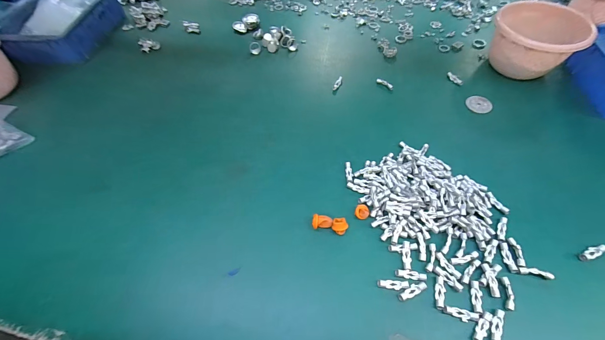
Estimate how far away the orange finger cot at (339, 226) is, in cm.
36.0
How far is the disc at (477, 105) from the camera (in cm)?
48.1
